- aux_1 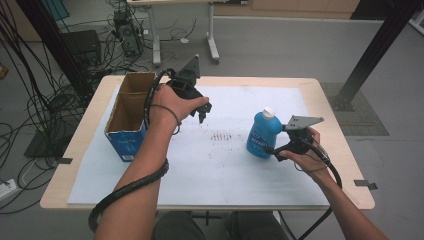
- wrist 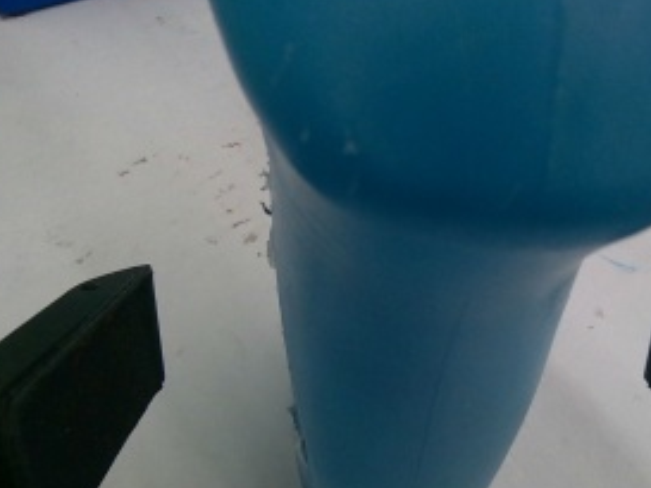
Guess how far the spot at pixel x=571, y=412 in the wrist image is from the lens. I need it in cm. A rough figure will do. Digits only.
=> 17
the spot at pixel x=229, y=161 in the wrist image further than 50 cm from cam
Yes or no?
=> No
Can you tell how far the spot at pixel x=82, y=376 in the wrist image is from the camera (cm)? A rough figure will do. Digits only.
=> 7
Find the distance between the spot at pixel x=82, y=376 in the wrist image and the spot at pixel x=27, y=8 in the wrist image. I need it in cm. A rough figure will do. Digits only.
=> 37
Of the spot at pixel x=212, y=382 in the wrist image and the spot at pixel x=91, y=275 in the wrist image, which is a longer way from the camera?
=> spot at pixel x=91, y=275 in the wrist image
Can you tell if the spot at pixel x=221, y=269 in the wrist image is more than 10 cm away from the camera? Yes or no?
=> Yes
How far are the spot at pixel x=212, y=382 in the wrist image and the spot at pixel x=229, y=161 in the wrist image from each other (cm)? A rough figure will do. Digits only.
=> 12
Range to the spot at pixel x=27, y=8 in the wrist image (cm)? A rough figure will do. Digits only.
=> 35
